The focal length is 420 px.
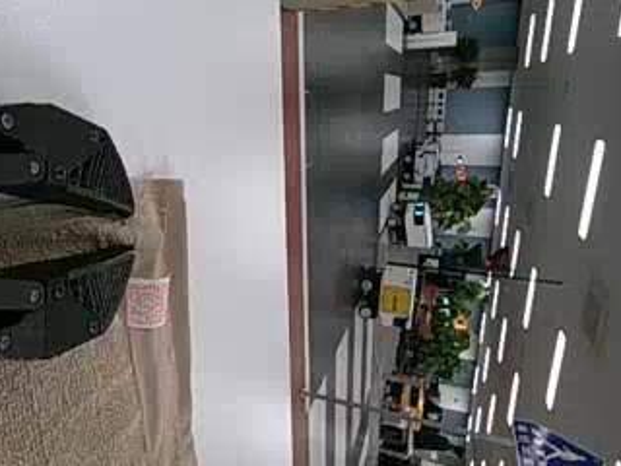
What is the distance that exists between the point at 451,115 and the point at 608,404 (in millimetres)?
11842

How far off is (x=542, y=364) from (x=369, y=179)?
4.469 m

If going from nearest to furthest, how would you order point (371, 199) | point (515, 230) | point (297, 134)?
point (297, 134) < point (371, 199) < point (515, 230)

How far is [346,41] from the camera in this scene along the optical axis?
3.927 m

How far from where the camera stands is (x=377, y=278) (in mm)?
5536

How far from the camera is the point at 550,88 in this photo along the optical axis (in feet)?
28.013

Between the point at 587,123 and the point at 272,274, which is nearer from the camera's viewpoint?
the point at 272,274

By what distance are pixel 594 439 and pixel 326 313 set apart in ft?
10.995

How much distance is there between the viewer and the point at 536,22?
10.243 metres

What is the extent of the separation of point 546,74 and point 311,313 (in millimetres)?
8298

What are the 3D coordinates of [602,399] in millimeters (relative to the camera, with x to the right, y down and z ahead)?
(3074, 1758, 4689)

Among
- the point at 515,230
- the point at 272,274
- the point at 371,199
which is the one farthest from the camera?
the point at 515,230

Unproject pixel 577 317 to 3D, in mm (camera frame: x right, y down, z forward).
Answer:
(3469, 1104, 5765)

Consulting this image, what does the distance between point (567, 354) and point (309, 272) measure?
14.752ft

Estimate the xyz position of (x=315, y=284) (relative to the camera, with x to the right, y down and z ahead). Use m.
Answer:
(0.032, 0.441, 3.634)

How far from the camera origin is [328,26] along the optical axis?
11.149 ft

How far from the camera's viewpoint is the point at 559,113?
7.683 m

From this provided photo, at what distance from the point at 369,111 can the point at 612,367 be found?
3803 millimetres

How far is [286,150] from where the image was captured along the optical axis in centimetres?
277.6

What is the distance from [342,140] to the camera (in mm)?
4138

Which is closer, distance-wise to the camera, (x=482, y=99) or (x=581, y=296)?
(x=581, y=296)

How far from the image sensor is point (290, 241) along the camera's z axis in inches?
117.30

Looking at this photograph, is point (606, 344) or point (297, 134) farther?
point (606, 344)
